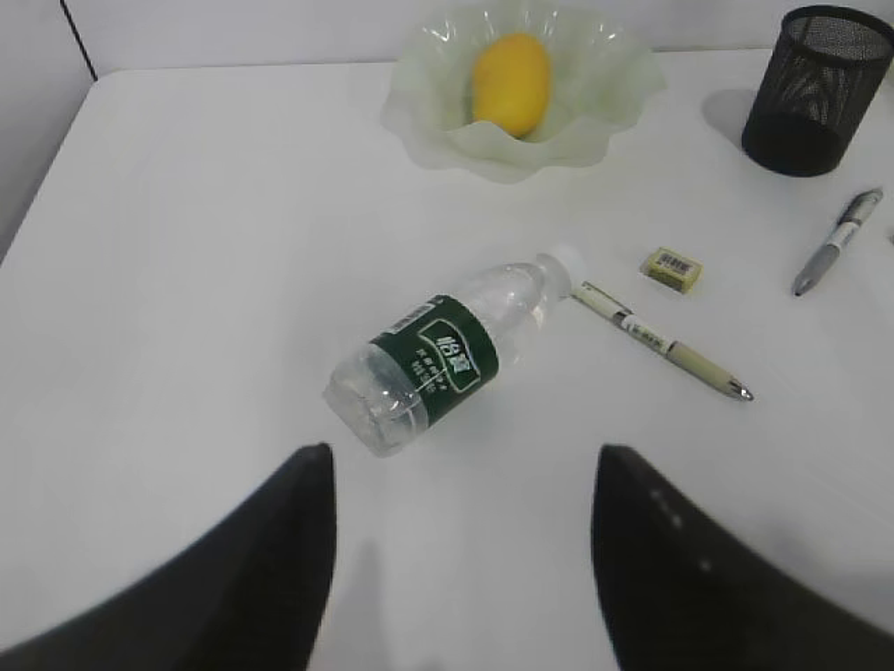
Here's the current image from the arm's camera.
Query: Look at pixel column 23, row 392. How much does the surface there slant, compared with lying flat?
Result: 0 degrees
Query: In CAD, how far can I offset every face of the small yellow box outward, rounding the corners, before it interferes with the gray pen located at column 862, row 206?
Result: 6 cm
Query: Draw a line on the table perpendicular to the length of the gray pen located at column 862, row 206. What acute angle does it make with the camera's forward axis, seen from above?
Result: 48 degrees
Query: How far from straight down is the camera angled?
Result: 38 degrees
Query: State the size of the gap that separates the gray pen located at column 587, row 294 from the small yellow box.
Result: 4 cm
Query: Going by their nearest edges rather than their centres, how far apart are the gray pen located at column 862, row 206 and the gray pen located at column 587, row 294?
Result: 9 cm
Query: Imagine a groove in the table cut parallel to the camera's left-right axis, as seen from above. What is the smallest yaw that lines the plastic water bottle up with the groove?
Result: 44 degrees
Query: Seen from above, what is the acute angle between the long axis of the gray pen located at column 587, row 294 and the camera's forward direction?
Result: 44 degrees
